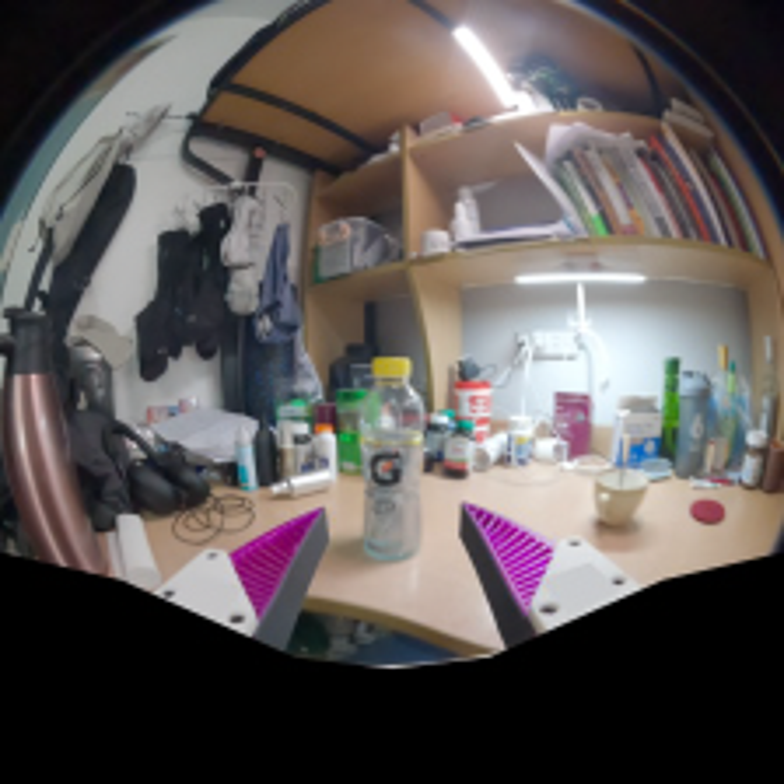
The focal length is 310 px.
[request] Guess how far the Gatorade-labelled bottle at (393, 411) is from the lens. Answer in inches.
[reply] Close to 12 in.
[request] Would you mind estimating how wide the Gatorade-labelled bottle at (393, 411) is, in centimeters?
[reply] About 6 cm.
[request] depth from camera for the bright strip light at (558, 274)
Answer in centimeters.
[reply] It's 54 cm away.
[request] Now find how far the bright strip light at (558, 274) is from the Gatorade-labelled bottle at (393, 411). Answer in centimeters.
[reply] About 49 cm apart.
